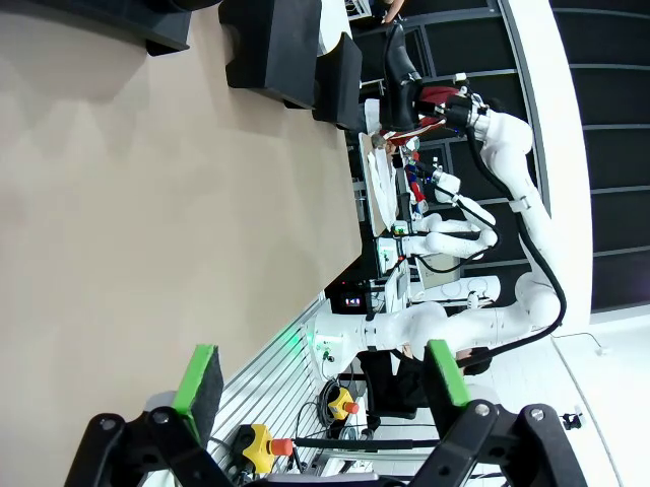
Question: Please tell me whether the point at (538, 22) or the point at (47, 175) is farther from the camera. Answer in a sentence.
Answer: Of the pair the point at (538, 22) and the point at (47, 175), the one farther out is the point at (538, 22).

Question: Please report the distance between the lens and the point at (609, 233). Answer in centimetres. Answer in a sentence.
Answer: The camera is separated from the point at (609, 233) by 386.2cm.

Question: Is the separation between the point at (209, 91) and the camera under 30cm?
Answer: Nope

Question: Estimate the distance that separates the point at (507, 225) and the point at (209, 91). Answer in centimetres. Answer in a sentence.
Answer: The distance of the point at (507, 225) from the point at (209, 91) is about 497.7cm.

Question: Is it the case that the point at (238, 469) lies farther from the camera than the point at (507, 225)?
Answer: Nope

